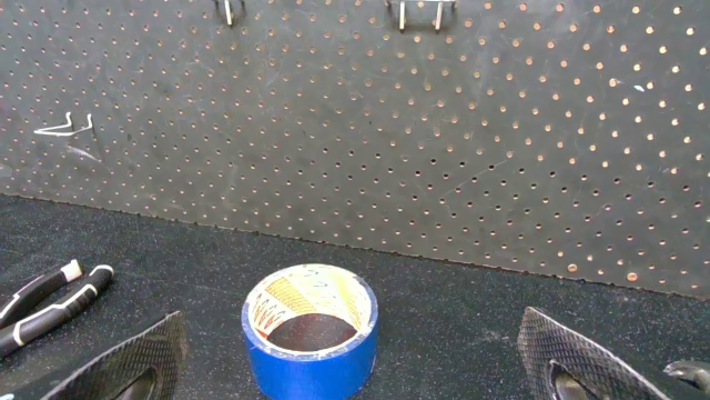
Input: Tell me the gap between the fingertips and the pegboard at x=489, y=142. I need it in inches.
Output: 10.2 in
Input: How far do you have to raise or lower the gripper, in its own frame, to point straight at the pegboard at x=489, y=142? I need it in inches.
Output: 1.1 in down
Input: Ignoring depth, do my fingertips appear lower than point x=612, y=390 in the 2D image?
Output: no
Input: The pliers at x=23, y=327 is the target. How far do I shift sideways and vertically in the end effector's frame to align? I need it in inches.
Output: 9.8 in left, 5.4 in down
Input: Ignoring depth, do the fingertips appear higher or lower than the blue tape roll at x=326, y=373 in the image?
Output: higher
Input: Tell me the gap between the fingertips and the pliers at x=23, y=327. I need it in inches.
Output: 12.1 in
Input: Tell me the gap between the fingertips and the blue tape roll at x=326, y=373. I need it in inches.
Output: 5.6 in
